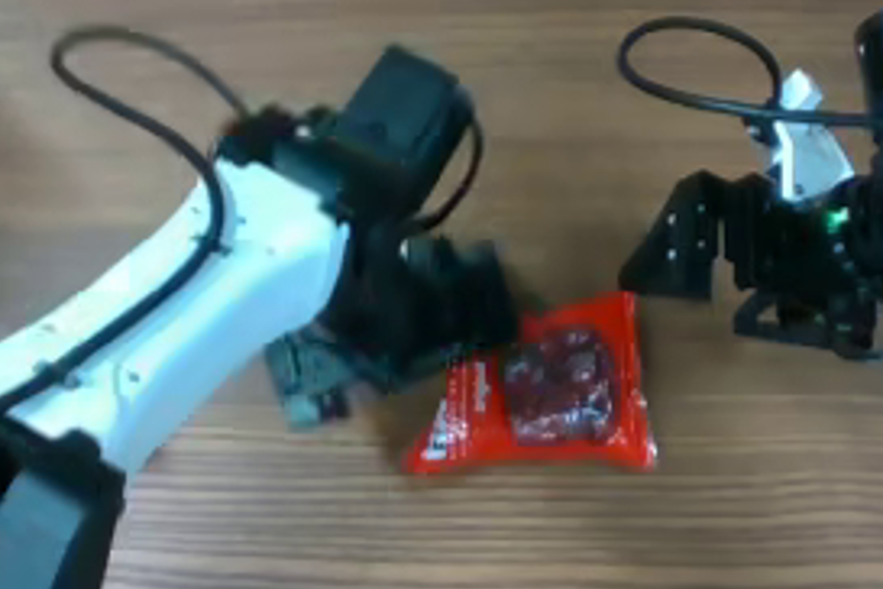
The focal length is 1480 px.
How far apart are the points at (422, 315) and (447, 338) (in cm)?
1.8
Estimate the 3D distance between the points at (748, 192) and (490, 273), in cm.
14.5
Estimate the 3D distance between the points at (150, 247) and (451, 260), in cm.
26.6
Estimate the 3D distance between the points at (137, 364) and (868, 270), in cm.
40.9
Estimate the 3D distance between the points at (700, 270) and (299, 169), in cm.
25.6
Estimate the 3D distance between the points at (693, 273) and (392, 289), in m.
0.16
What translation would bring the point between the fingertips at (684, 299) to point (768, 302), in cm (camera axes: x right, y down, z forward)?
5.2, 0.2, 1.2
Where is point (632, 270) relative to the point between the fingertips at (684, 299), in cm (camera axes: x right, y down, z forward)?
-3.5, -1.6, -3.8
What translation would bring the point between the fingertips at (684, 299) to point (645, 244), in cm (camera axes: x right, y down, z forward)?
-2.9, -3.1, -4.5
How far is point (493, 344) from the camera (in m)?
0.79
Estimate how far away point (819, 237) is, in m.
0.76
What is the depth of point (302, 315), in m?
0.61
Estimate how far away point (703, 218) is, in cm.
77.8
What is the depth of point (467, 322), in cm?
77.4
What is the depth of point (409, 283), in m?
0.75
